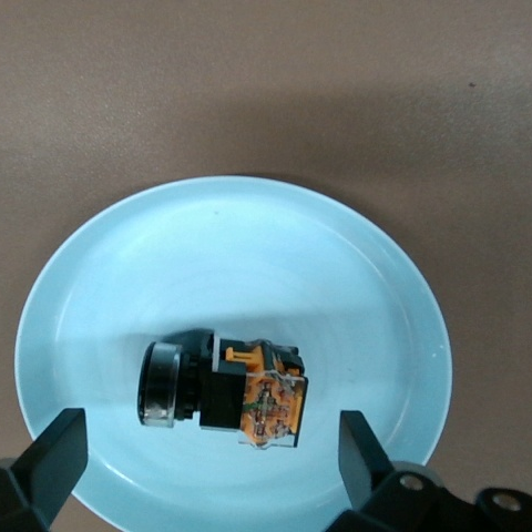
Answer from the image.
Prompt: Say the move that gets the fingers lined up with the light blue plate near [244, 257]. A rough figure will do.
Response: right: 1 cm and up: 7 cm

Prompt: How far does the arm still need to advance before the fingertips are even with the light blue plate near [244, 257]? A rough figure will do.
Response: 2 cm

